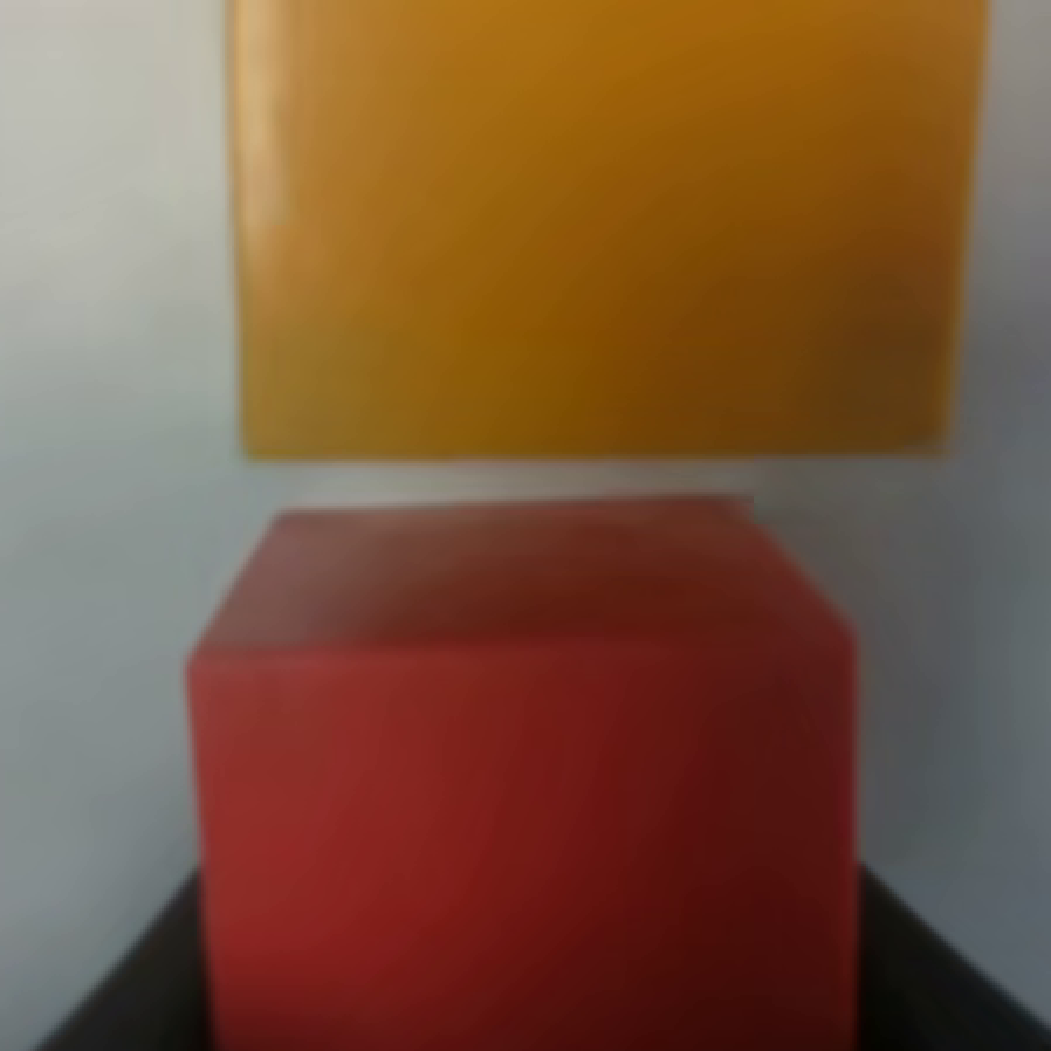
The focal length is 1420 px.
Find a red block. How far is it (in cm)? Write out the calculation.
Location: (525, 750)
Edges: (203, 817), (852, 810)
Apparent size = √((852 − 203)² + (817 − 810)²) = 649 px
Actual size ≈ 4.1 cm
Distance = focal length × actual size ÷ apparent size = 1420 × 4.1 ÷ 649 = 9.0 cm
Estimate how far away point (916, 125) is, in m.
0.11
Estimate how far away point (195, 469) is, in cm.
11.6
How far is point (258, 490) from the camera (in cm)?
11.8
